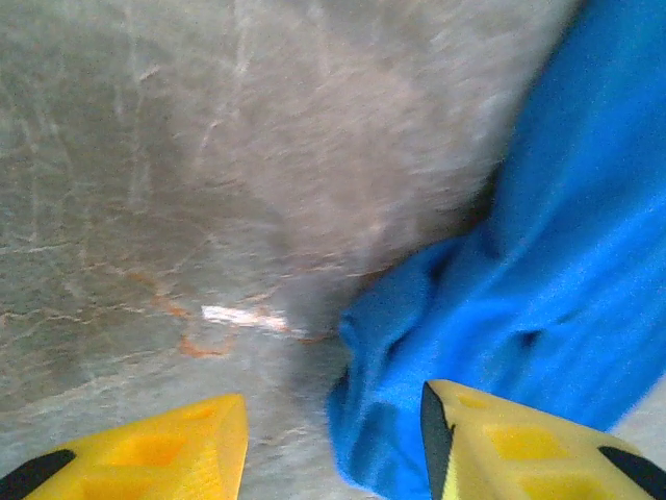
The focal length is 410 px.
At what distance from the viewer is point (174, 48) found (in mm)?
83

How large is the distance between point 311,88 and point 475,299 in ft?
0.25

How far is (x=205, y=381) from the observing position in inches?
4.40

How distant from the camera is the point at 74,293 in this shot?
0.293 feet

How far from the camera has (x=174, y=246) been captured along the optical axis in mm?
96

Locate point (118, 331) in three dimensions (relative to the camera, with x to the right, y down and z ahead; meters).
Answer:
(-0.050, 0.019, 0.096)

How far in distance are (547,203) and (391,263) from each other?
51 millimetres

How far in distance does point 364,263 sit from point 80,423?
0.279ft

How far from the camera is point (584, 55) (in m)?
0.13

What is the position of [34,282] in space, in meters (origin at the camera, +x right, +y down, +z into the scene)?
(-0.061, 0.007, 0.085)

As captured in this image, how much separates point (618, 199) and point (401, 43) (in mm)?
92

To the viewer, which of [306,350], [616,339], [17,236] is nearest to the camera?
[17,236]

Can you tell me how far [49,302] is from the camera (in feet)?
0.29

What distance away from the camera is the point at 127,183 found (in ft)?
0.29

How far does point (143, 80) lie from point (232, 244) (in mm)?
41

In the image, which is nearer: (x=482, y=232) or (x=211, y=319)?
(x=211, y=319)

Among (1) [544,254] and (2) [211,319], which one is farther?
(1) [544,254]

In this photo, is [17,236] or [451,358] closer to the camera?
[17,236]

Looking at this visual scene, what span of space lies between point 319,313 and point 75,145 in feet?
0.24

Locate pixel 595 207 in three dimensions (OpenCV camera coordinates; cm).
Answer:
(8.9, -1.4, 13.5)

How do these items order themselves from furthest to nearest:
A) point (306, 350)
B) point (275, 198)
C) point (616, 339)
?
point (616, 339)
point (306, 350)
point (275, 198)

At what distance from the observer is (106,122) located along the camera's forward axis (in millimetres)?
82

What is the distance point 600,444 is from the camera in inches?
2.39
